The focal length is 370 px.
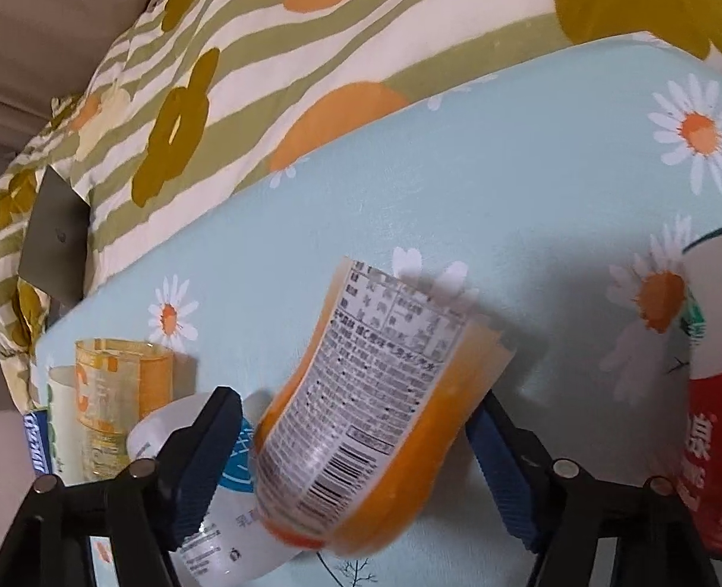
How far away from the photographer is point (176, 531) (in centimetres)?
5.9

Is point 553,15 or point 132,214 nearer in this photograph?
point 553,15

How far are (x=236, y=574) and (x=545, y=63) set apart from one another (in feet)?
0.809

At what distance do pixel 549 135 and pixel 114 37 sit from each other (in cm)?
147.4

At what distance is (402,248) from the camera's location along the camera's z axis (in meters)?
0.144

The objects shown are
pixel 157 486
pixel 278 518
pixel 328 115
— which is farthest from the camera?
pixel 328 115

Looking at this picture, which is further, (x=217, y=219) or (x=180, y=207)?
(x=180, y=207)

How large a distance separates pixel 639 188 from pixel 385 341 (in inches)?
4.52

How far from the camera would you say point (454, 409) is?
0.281 ft

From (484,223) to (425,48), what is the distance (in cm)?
23.3

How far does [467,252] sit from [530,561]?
5.02 inches

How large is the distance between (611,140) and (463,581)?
0.190 metres

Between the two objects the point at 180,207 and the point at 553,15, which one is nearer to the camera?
the point at 553,15

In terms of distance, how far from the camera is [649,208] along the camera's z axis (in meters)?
0.103

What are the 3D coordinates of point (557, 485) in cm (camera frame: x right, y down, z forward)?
(4.4, 4.3, 6.5)

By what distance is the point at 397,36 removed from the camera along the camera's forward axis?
0.279 m

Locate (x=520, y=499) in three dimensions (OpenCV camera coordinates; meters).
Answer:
(0.037, 0.047, 0.068)

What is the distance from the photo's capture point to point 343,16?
0.408m

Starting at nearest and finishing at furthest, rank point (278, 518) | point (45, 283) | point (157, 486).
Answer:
point (157, 486), point (278, 518), point (45, 283)

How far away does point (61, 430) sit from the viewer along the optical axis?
0.169 metres

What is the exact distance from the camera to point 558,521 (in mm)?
56

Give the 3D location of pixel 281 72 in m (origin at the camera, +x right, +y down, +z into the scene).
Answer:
(-0.104, -0.297, 0.416)

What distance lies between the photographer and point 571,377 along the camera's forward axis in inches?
4.37
